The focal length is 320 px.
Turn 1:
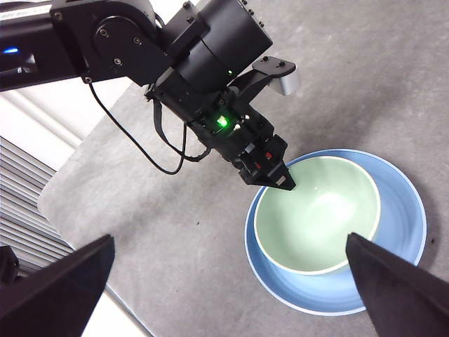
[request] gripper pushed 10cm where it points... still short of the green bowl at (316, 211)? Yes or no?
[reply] Yes.
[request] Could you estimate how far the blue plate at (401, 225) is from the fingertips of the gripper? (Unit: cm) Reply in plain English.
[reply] Something like 28.5cm.
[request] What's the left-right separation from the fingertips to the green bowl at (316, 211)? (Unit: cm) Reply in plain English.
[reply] Probably 10.4cm to the right.
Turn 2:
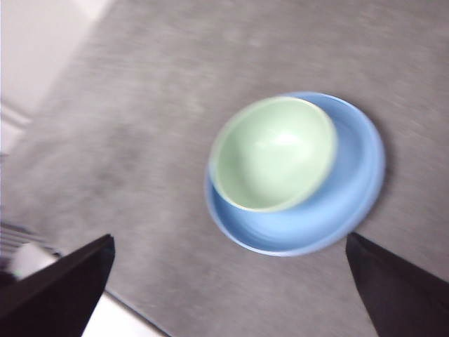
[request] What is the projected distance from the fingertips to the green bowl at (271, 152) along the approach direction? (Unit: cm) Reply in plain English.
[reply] The green bowl at (271, 152): 27.0cm.
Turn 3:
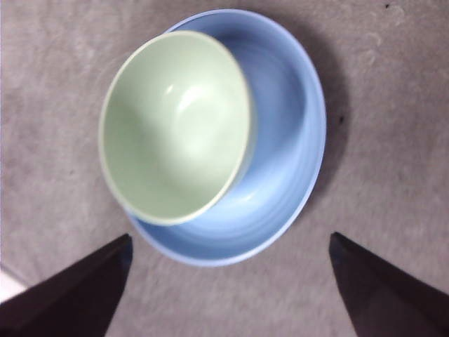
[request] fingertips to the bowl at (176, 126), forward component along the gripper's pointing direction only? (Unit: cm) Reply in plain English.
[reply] 17.9cm forward.
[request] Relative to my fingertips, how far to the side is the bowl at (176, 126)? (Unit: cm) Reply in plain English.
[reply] 5.0cm to the left, roughly.
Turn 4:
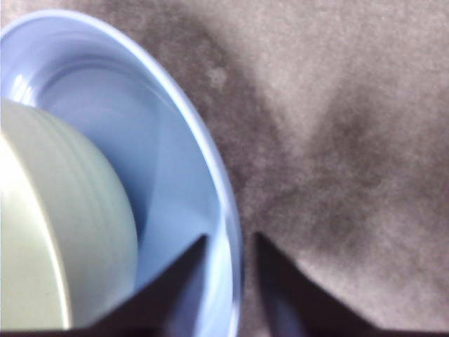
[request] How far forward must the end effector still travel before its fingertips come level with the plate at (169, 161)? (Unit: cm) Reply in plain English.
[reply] 2.5cm in the pointing direction.
